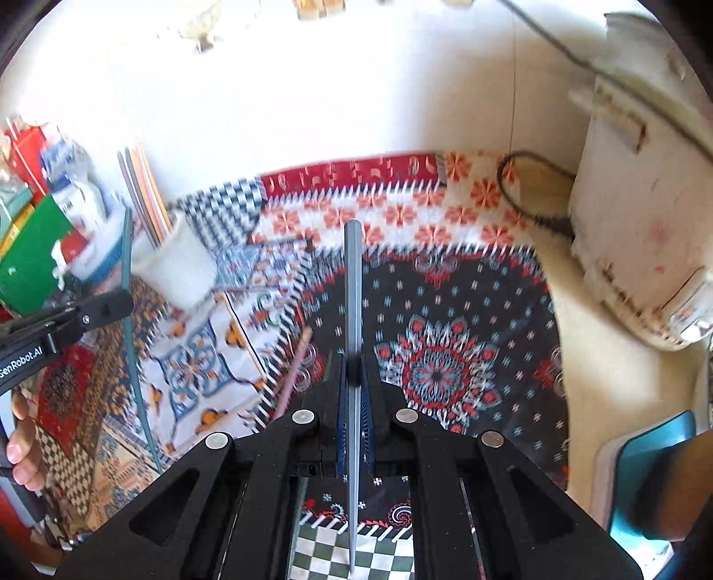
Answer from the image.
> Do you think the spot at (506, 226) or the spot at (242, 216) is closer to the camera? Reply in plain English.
The spot at (506, 226) is nearer the lens.
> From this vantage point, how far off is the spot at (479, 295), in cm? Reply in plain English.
I'd say 23.1 centimeters.
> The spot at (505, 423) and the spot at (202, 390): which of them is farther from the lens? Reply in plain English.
That would be the spot at (202, 390).
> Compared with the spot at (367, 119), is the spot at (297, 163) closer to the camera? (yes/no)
No.
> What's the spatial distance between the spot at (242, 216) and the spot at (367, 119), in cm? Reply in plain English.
approx 23.0 centimeters
